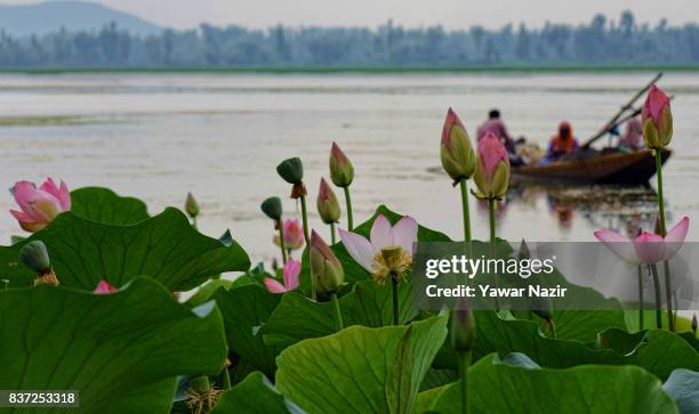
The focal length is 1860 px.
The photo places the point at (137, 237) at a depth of 4.19 metres.
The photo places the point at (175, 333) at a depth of 3.86 metres.
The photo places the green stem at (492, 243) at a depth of 4.18 metres.
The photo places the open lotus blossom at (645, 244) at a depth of 4.21 metres.
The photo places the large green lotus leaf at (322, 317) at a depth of 4.14 metres.
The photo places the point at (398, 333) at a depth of 3.93 metres.
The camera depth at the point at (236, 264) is 4.27 metres.
